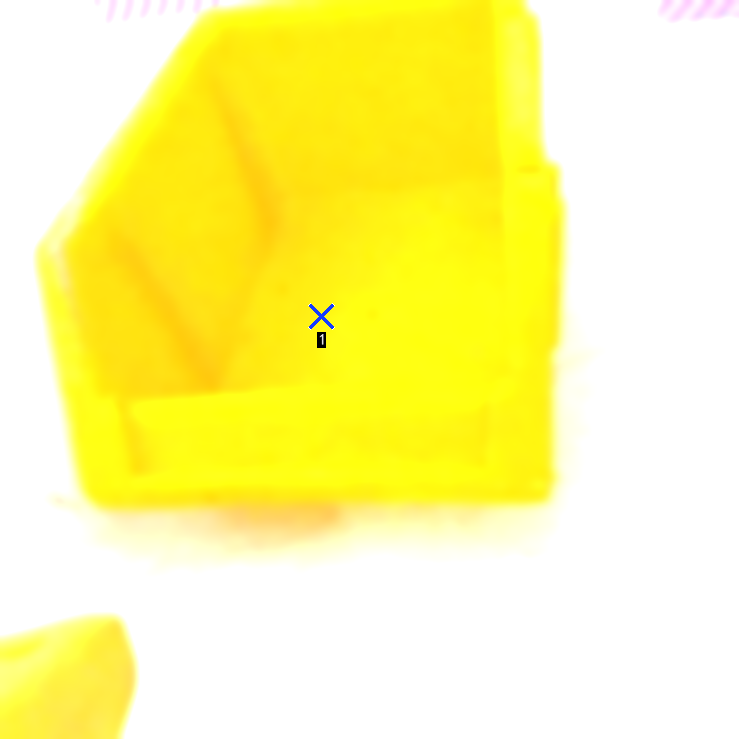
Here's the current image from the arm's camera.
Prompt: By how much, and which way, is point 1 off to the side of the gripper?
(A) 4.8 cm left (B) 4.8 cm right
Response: (A) 4.8 cm left

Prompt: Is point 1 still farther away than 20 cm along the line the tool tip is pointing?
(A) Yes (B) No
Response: (B) No

